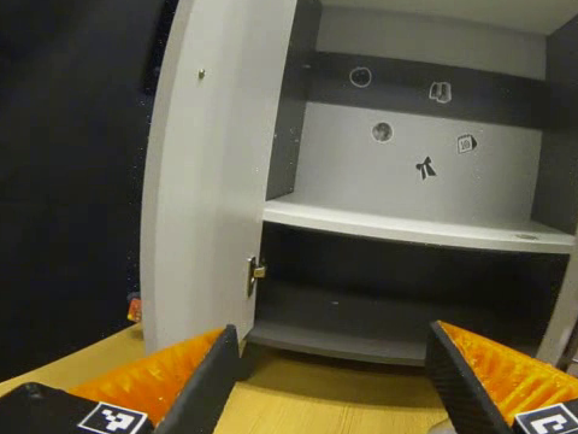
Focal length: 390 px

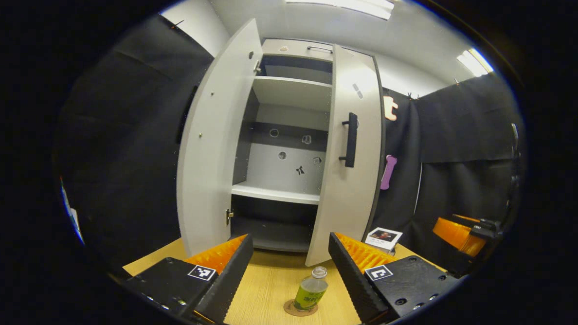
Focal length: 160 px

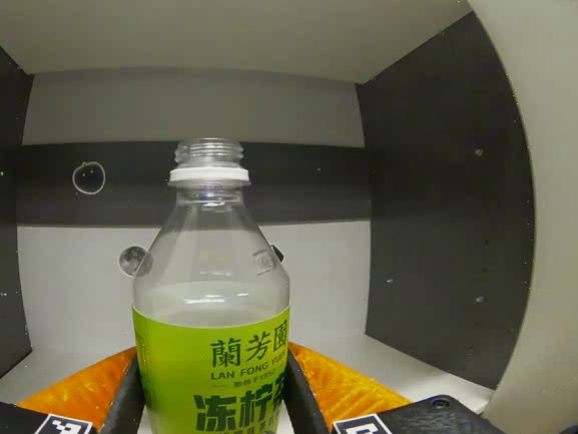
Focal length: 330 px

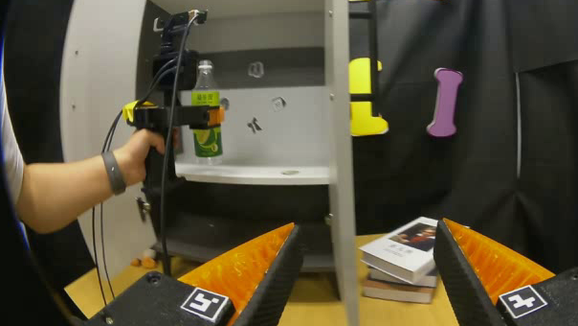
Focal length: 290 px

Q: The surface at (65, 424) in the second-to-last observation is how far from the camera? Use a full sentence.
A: The estimated depth of the surface at (65, 424) in the second-to-last observation from the camera is 5.5 cm.
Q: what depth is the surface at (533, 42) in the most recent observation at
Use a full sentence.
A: The depth of the surface at (533, 42) in the most recent observation is 72.4 cm.
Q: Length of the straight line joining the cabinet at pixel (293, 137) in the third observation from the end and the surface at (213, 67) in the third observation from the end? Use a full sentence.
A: The vector from the cabinet at pixel (293, 137) in the third observation from the end to the surface at (213, 67) in the third observation from the end has a length of 55.6 cm.
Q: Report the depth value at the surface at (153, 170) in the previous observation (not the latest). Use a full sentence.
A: The surface at (153, 170) in the previous observation (not the latest) has a depth from the camera of 35.1 cm.
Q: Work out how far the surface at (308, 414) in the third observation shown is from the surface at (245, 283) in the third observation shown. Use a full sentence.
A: As the crow flies, the surface at (308, 414) in the third observation shown to the surface at (245, 283) in the third observation shown is 5.4 cm.
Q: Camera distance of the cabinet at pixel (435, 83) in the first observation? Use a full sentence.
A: Measured from the camera, the cabinet at pixel (435, 83) in the first observation is 66.3 cm away.
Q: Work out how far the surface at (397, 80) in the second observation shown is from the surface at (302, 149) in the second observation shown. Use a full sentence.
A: The surface at (302, 149) in the second observation shown lies at a distance from the surface at (397, 80) in the second observation shown of about 138.1 cm.
